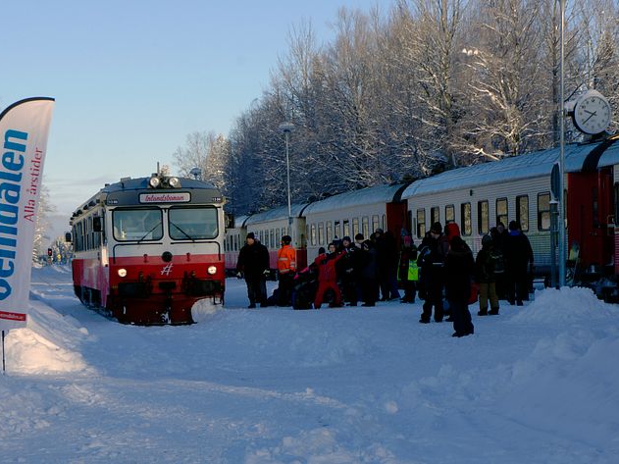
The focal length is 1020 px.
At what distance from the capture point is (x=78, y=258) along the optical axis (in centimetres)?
2653

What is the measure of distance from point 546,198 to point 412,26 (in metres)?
25.3

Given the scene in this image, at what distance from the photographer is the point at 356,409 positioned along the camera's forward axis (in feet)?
28.5

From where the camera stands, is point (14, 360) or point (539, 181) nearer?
point (14, 360)

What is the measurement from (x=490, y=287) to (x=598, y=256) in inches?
155

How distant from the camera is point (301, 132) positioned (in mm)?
62249

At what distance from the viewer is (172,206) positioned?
65.8ft

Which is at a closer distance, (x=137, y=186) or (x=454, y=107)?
(x=137, y=186)

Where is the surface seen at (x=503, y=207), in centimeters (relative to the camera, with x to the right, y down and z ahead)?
(481, -61, 2528)

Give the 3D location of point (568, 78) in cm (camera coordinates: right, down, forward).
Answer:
(1069, -632, 4224)

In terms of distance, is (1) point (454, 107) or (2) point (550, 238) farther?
(1) point (454, 107)

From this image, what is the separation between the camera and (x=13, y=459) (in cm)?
695

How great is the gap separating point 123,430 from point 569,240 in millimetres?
16187

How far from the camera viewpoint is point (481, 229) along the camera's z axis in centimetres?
2656

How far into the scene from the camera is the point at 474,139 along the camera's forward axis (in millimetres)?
43971

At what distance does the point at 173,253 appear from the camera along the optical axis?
779 inches

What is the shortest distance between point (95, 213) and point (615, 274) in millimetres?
10735

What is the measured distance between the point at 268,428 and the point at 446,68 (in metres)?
39.1

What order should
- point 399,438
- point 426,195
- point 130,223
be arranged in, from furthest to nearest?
point 426,195 > point 130,223 > point 399,438

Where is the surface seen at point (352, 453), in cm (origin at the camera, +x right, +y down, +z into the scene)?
(29, 148, 681)

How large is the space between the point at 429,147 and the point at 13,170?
35840mm

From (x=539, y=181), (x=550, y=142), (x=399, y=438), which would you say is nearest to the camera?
(x=399, y=438)

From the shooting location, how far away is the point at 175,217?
2003 centimetres
